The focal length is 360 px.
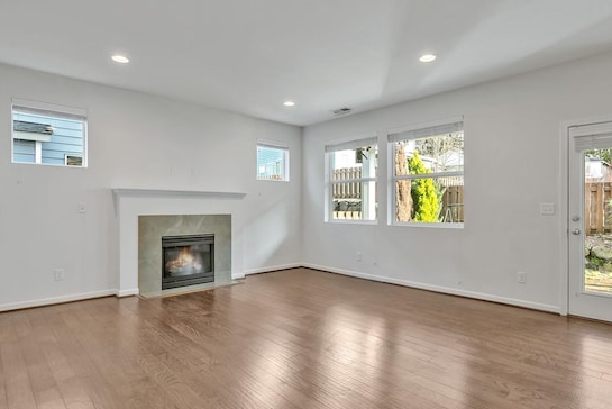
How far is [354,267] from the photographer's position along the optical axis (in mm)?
6105

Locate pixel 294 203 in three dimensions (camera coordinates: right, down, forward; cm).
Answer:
(-21, -1, 694)

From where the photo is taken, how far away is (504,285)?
14.2 ft

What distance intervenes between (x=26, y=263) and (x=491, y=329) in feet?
16.5

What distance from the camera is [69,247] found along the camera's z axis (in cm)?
443

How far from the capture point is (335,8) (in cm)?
284

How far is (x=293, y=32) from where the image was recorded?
3.24 m

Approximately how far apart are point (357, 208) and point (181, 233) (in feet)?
9.44

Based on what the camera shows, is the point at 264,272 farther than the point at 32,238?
Yes

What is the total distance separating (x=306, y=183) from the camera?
6.98 m

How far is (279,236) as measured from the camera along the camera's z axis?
262 inches

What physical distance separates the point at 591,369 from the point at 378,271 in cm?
328

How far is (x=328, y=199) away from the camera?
21.8 feet

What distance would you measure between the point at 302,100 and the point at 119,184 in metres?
2.77

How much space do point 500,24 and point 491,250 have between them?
8.55 ft

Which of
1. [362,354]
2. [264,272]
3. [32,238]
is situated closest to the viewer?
[362,354]

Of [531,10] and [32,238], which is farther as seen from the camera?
[32,238]

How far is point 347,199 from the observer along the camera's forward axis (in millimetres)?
6362

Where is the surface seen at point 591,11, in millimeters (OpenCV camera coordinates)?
(2272, -1533, 2856)

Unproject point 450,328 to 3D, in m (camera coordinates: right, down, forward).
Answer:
(1.40, 1.19, 3.45)

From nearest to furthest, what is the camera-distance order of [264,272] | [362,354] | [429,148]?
[362,354] → [429,148] → [264,272]

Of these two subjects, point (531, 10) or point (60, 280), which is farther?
point (60, 280)

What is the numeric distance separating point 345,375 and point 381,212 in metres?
3.50
